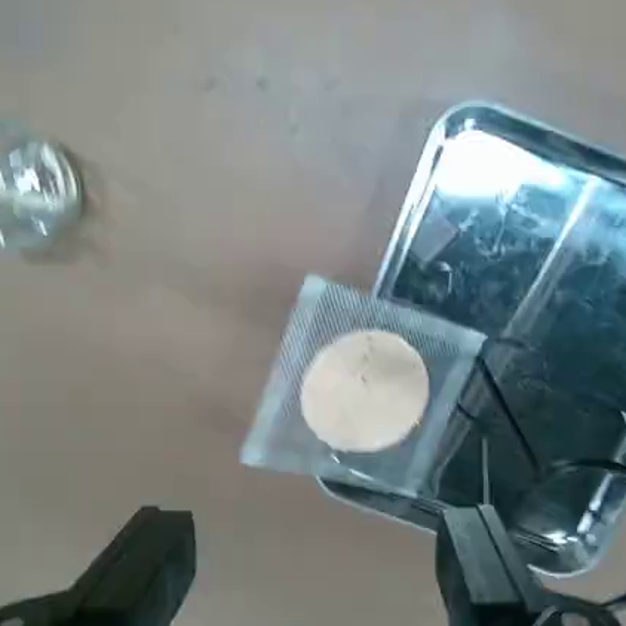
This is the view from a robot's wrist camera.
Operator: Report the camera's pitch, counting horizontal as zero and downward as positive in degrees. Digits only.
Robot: 77
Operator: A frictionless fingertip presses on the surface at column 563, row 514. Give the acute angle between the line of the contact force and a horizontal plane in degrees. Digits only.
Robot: 88
